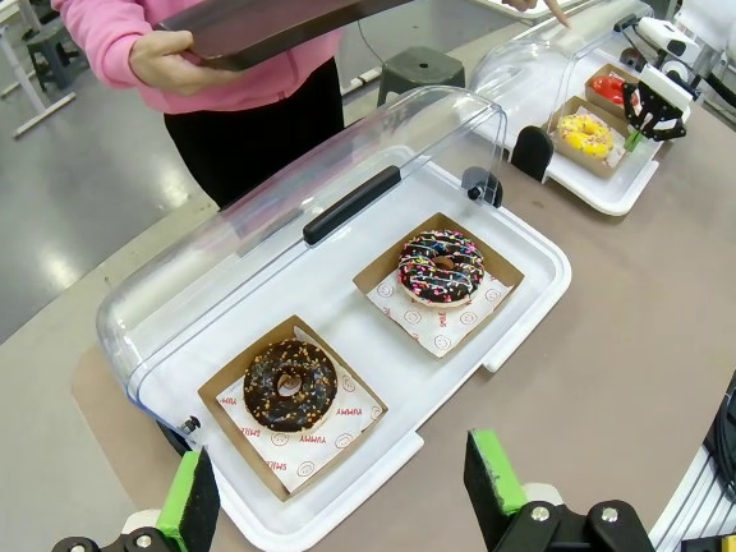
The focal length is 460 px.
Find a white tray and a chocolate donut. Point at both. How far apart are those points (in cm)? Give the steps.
White tray: at (308, 284), depth ≈ 52.7 cm
Chocolate donut: at (297, 412), depth ≈ 42.5 cm
Gap across the image ≈ 12.5 cm
Depth gap = 52.7 − 42.5 = 10.2 cm
Straight-line distance = √(gap across the image² + depth gap²) = √(12.5² + 10.2²) = 16.1 cm
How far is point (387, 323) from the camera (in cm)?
49.2
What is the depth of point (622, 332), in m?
0.465
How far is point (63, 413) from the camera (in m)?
1.428
